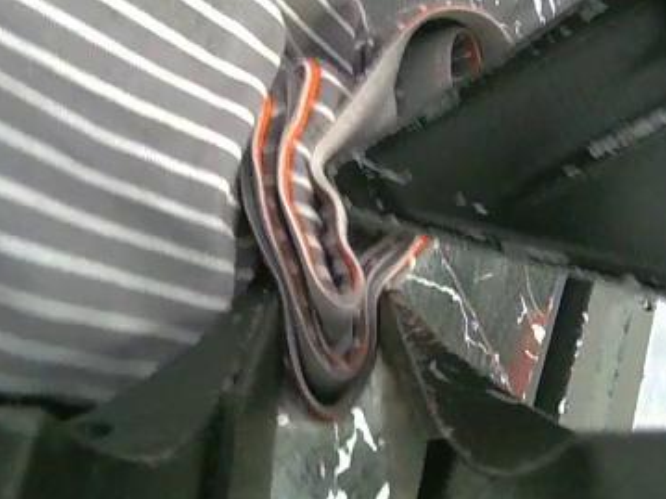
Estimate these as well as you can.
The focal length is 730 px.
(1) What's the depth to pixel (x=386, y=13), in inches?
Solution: Somewhere near 8 in.
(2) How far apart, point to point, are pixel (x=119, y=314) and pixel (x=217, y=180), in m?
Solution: Roughly 0.03 m.
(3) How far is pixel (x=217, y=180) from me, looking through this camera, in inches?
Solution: Around 5 in.
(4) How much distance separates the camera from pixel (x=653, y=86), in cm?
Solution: That's 13 cm.
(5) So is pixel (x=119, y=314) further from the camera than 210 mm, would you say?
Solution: no
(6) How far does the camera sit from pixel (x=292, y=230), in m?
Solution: 0.14 m or so.
